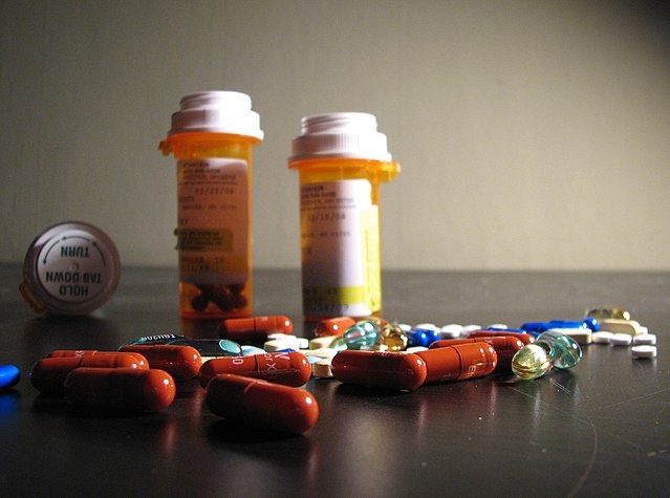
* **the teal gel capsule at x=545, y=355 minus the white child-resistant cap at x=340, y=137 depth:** -4.0 inches.
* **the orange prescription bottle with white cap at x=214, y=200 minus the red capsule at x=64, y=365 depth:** 5.2 inches.
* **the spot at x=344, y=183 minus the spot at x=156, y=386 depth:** 5.5 inches.
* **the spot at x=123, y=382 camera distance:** 8.5 inches.
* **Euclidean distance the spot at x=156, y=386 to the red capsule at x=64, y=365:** 1.2 inches.
